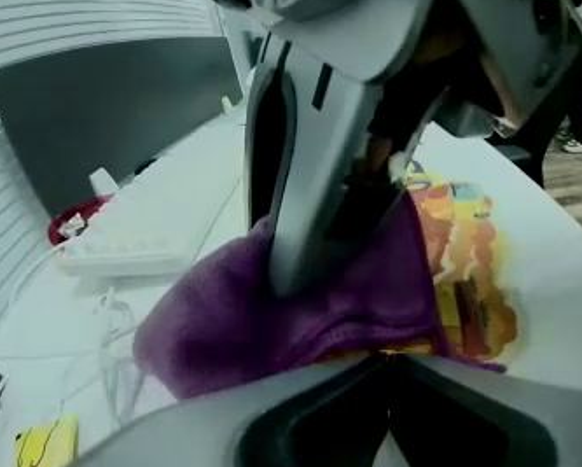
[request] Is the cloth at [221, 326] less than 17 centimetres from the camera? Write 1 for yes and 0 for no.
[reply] 1
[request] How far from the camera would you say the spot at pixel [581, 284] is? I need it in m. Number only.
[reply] 0.088
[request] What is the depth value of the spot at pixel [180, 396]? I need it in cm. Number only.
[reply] 11.0
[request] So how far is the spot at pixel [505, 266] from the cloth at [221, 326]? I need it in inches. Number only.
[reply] 6.3
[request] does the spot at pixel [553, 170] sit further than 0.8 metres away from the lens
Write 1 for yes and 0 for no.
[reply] 1
